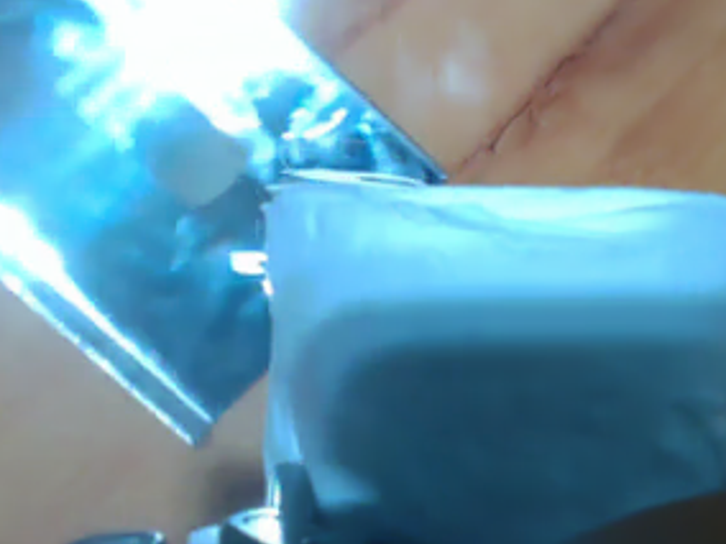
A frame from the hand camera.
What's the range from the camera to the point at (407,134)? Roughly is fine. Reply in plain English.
The point at (407,134) lies at roughly 0.32 meters from the camera.

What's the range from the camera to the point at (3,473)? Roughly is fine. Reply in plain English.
The point at (3,473) lies at roughly 0.31 meters from the camera.

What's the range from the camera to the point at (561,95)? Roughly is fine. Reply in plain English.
The point at (561,95) lies at roughly 0.32 meters from the camera.

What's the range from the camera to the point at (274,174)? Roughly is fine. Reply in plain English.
The point at (274,174) lies at roughly 0.31 meters from the camera.

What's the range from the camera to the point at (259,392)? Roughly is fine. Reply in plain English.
The point at (259,392) lies at roughly 0.32 meters from the camera.

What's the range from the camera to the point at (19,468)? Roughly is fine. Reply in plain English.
The point at (19,468) lies at roughly 0.31 meters from the camera.

